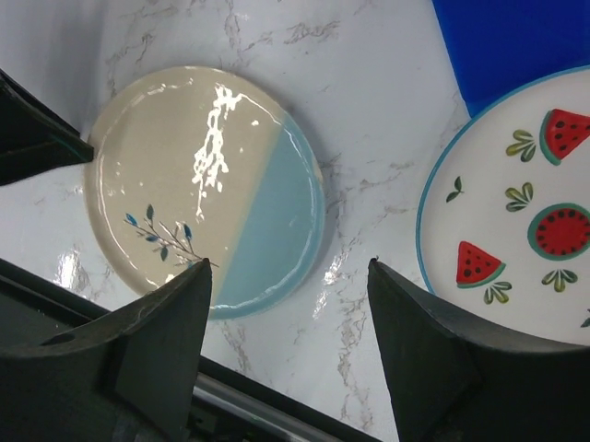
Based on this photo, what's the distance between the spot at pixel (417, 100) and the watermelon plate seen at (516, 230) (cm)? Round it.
That's roughly 12 cm.
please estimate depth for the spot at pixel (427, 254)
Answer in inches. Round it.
About 10 in.
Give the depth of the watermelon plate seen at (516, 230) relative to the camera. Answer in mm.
Maybe 254 mm.
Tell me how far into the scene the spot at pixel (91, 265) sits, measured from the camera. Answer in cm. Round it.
The spot at pixel (91, 265) sits about 34 cm away.
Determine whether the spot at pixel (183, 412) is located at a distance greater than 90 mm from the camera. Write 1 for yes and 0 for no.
1
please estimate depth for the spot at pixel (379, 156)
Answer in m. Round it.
I'd say 0.27 m.
